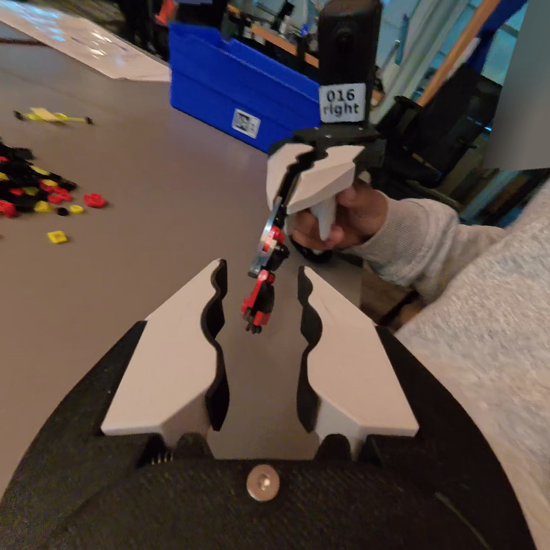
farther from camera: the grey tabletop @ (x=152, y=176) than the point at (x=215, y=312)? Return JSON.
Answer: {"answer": true}
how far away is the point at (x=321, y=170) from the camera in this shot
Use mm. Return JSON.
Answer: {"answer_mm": 178}
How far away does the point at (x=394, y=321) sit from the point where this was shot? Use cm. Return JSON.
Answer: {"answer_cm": 74.9}
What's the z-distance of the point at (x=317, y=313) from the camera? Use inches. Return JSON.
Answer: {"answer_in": 3.9}
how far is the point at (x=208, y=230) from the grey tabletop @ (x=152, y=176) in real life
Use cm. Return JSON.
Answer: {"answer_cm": 9.9}
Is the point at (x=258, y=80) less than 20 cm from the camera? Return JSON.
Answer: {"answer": false}
